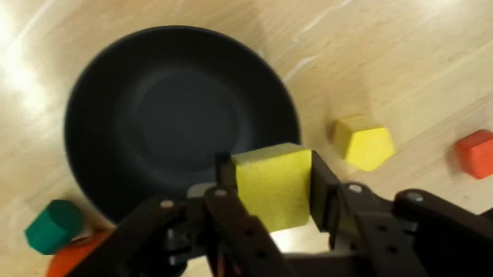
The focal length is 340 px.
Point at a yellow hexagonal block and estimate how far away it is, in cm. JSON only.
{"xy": [362, 140], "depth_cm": 28.5}
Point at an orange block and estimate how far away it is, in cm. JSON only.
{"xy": [480, 152], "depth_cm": 31.1}
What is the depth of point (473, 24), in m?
0.288
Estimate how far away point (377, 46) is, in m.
0.294
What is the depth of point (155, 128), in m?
0.311
